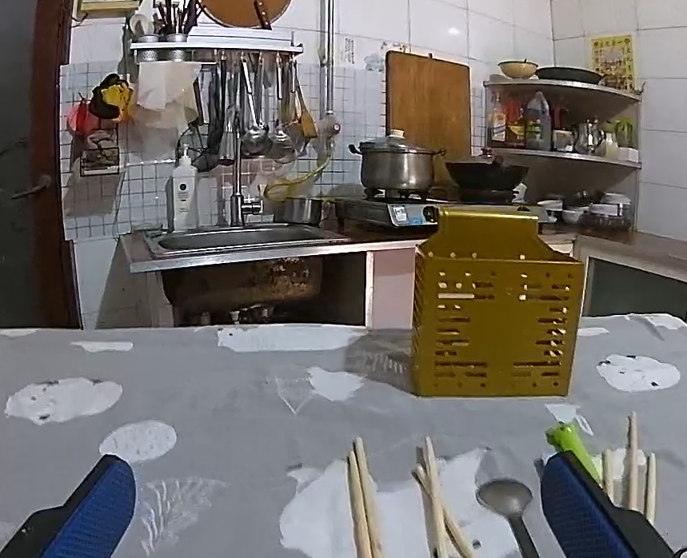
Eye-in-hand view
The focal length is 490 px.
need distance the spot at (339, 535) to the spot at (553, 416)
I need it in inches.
9.0
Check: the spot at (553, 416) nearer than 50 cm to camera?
Yep.
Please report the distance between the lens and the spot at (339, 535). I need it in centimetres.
25.5
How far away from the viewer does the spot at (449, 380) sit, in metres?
0.432
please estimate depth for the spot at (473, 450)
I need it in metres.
0.341
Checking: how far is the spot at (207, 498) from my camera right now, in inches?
11.1
